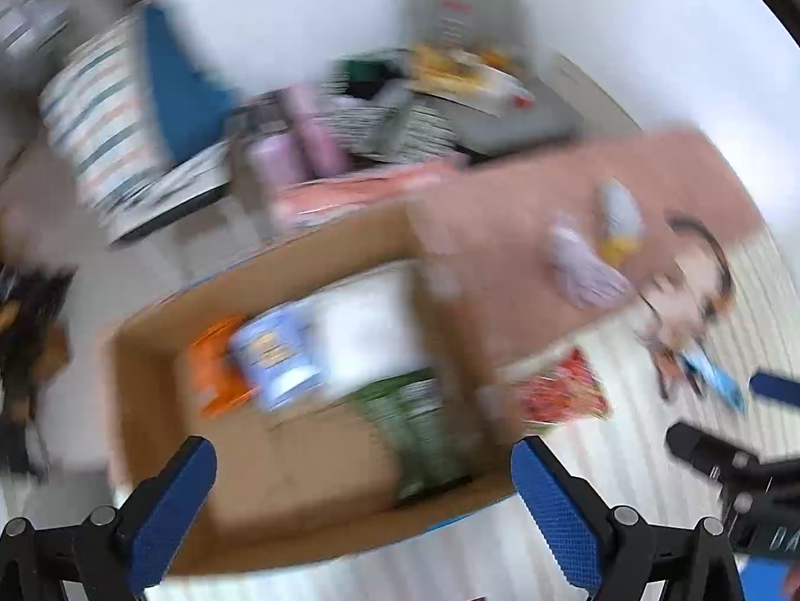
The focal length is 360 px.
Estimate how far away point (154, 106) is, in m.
0.734
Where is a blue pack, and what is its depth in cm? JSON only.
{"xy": [277, 356], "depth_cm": 37.2}
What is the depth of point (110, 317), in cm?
137.1
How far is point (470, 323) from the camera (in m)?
0.276
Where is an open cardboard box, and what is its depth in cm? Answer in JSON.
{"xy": [147, 380], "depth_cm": 36.5}
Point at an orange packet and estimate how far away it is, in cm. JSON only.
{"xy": [218, 362], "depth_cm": 36.2}
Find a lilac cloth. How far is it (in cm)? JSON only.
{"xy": [584, 268], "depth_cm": 35.1}
